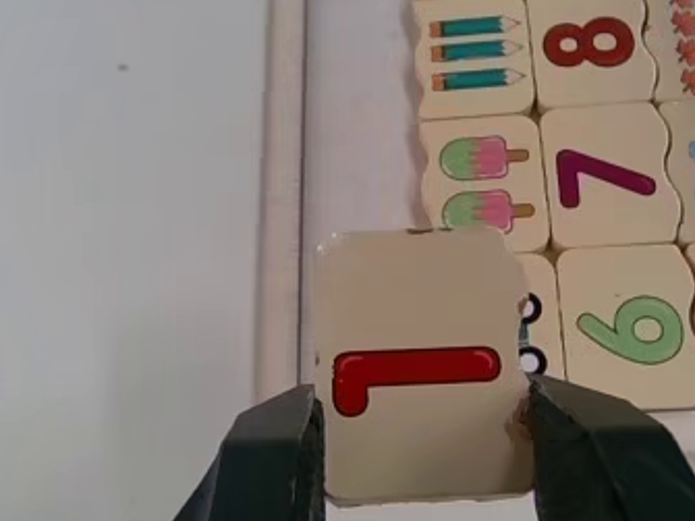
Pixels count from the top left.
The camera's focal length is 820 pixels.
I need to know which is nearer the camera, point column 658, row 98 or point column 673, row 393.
point column 673, row 393

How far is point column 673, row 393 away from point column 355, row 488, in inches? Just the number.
3.5

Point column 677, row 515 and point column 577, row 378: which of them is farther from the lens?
point column 577, row 378

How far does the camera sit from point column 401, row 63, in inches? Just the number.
8.1

